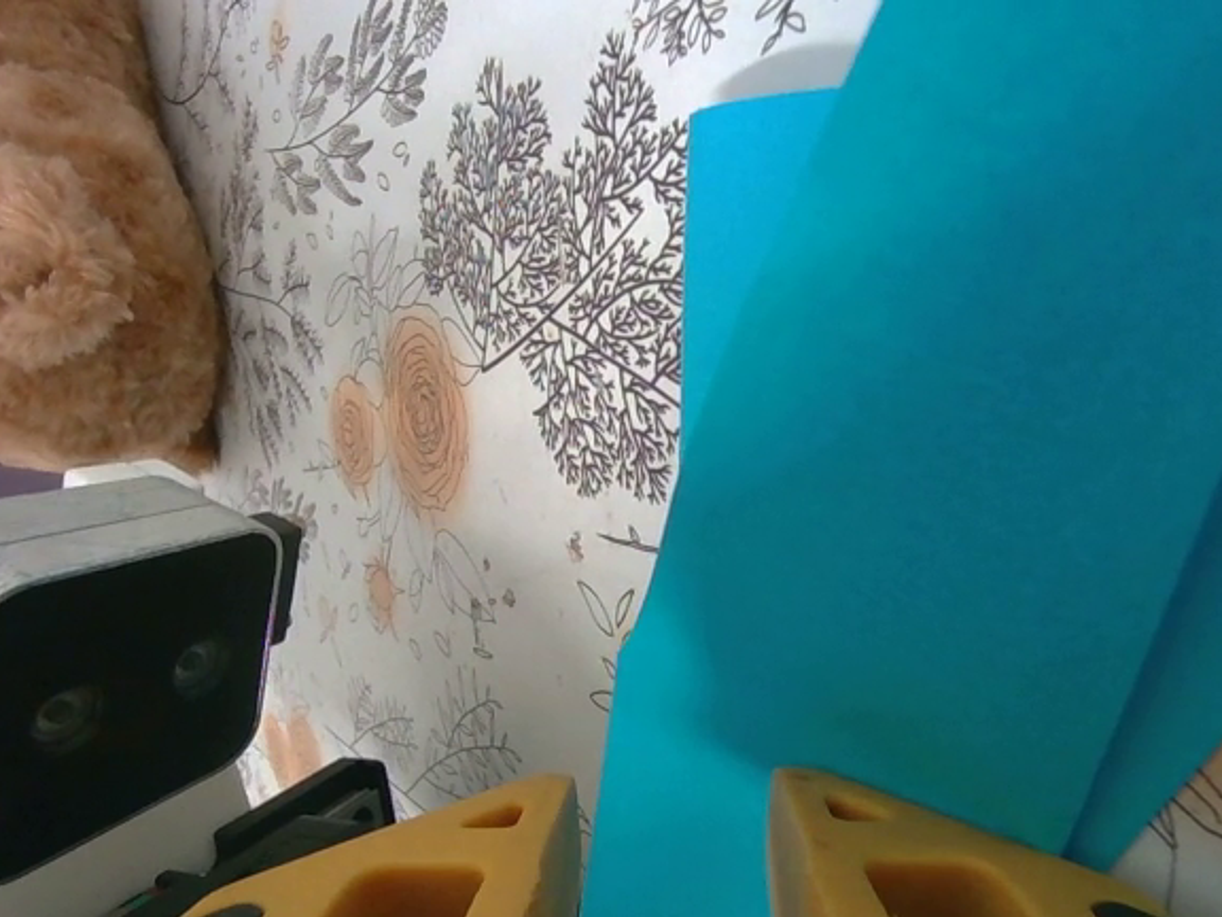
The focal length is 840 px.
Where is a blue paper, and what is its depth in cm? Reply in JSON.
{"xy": [1015, 313], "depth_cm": 6.3}
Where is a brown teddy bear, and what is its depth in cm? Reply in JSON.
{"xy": [109, 338], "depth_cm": 23.9}
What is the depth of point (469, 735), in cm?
17.0
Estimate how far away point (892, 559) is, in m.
0.07
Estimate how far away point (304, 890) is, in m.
0.07
